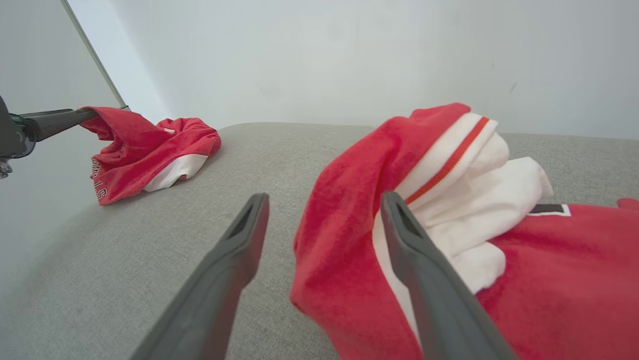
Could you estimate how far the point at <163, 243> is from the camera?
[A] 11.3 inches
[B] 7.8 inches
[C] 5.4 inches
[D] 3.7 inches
A
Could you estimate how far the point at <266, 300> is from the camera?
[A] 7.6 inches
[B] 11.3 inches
A
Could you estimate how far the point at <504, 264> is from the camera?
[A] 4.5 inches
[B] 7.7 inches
A
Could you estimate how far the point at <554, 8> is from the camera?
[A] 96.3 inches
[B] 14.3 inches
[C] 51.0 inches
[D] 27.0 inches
B
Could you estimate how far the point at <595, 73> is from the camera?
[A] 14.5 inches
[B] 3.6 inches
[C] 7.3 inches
A
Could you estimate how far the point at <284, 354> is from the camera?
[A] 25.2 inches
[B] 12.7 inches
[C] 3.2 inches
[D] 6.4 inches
D
